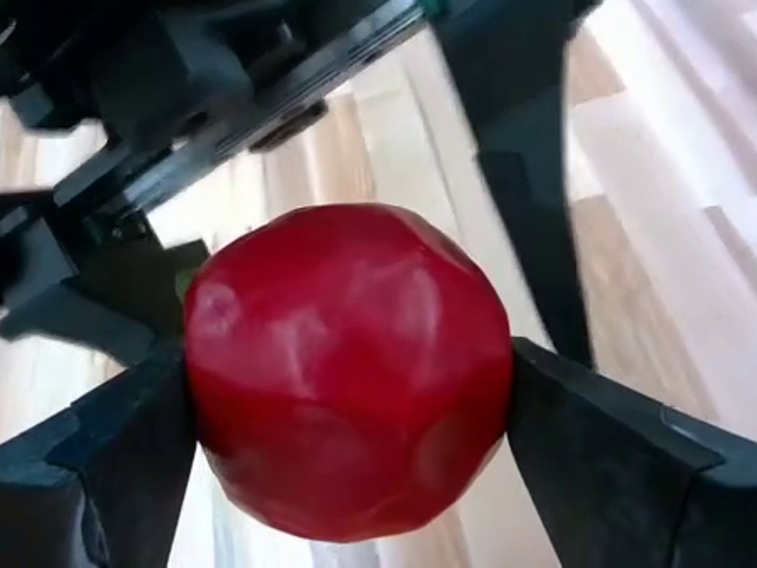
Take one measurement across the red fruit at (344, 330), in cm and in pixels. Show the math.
True size: about 6.0 cm
Endpoints: (325, 207), (376, 536)
Size in pixels = sqrt((376 - 325)^2 + (536 - 207)^2) = 333 px
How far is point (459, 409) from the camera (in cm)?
9.1
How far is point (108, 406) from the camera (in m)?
0.075
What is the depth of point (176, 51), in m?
0.099
